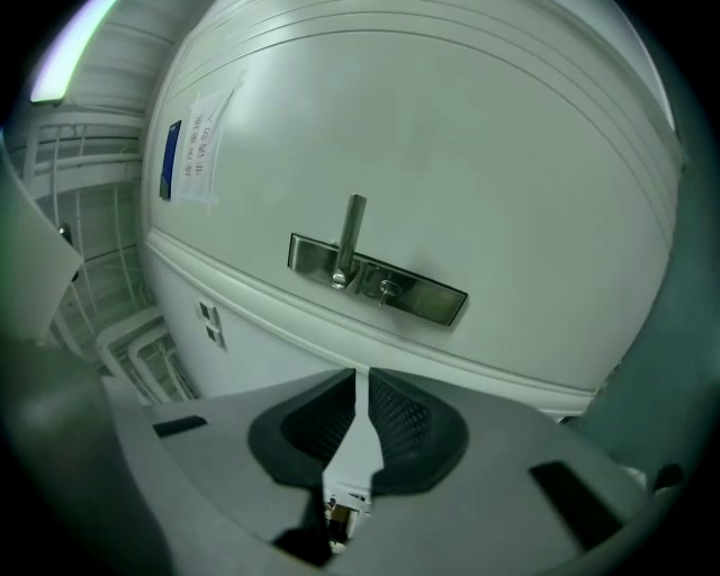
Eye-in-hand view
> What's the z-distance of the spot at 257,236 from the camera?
0.329 metres
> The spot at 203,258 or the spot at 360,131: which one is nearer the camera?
the spot at 360,131
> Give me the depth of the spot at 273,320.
0.374 metres
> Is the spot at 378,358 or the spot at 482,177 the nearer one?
the spot at 482,177
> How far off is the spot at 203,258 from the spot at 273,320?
0.319 metres
